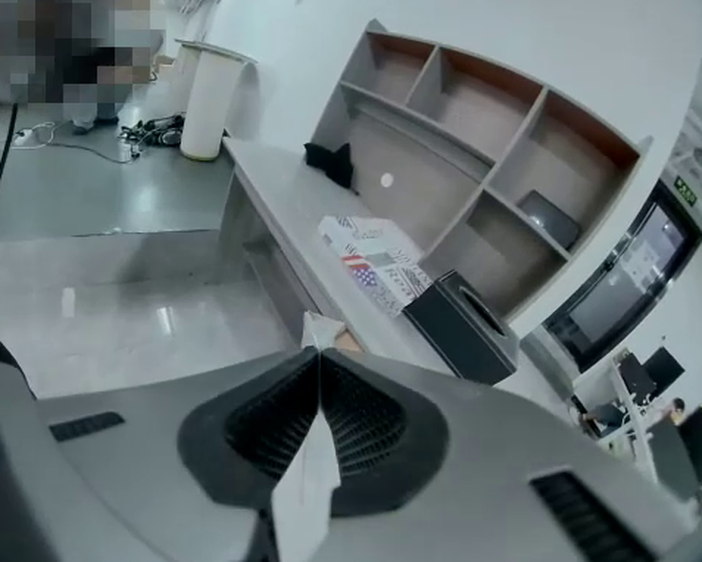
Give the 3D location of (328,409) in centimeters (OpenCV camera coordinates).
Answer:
(-1.0, 6.7, 11.0)

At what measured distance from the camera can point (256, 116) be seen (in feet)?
3.982

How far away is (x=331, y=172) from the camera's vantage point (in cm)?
80.8

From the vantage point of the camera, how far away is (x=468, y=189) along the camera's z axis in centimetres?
57.9

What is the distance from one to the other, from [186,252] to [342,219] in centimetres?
81.4

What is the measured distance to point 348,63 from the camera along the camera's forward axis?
0.565m

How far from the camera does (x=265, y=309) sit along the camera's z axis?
3.612ft

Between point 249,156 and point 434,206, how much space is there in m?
0.610

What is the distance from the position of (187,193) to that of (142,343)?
2.555ft

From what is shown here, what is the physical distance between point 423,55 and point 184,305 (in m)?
1.370

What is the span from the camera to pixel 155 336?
70.5 cm

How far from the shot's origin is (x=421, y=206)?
686 mm

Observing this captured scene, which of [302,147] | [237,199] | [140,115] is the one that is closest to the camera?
[237,199]

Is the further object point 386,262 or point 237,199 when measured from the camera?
point 237,199

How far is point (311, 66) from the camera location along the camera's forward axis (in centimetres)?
82.5

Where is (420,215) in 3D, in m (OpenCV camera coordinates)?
(0.230, -0.208, 0.697)

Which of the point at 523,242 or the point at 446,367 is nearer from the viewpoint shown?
the point at 446,367
